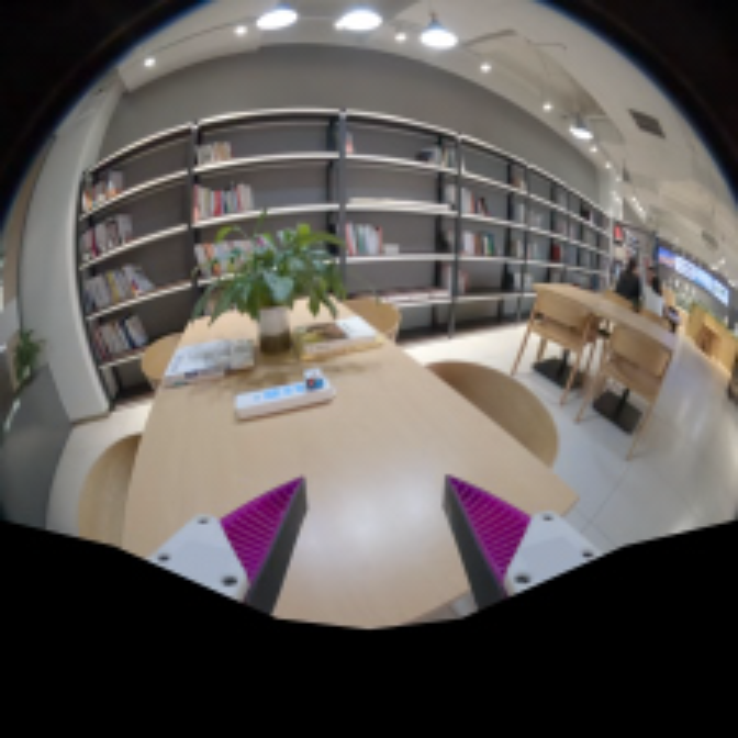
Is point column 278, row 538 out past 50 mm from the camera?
Yes
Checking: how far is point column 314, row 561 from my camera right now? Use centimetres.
28.8 cm
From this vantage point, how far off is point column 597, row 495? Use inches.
39.8 in
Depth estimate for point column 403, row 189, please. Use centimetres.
219.9 cm
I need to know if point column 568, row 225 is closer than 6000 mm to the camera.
Yes
